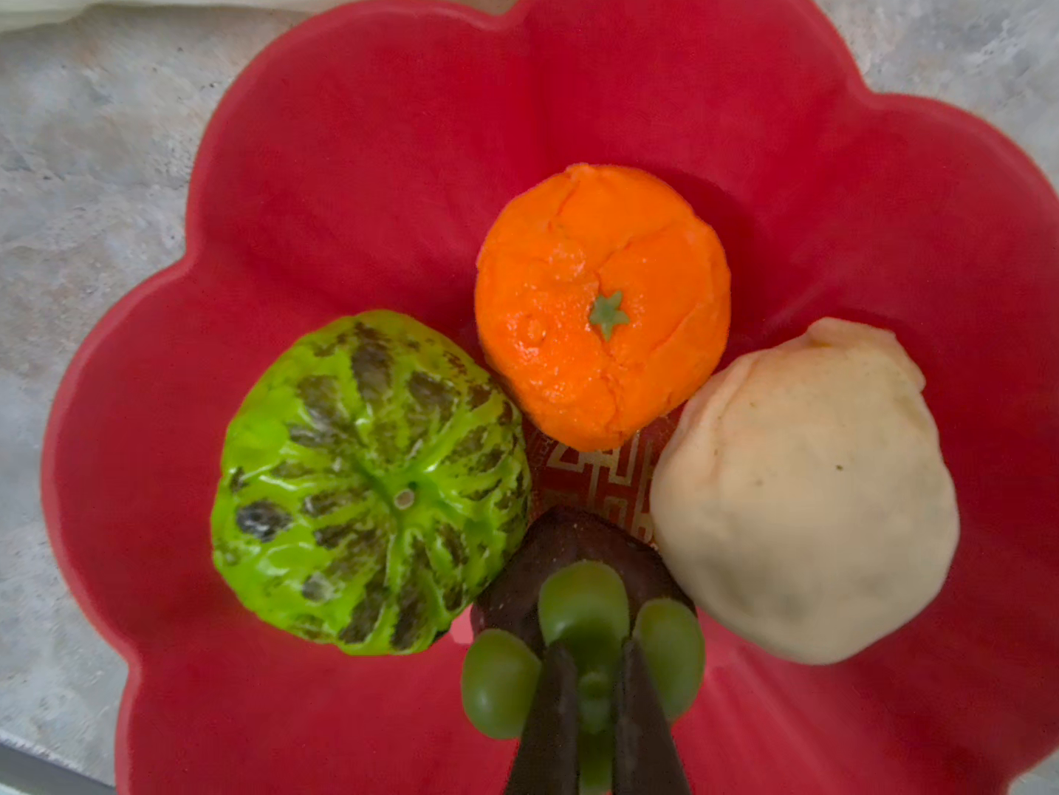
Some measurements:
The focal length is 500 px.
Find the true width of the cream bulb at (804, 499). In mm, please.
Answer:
Just about 68 mm.
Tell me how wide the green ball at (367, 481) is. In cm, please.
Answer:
Around 6.4 cm across.
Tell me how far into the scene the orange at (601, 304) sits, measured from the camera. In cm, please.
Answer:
That's 11.2 cm.
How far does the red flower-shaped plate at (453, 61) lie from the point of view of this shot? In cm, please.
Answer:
It's roughly 11.8 cm from the lens.
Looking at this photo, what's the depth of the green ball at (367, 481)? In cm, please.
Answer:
Maybe 10.1 cm.
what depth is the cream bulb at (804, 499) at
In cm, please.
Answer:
Maybe 10.9 cm.
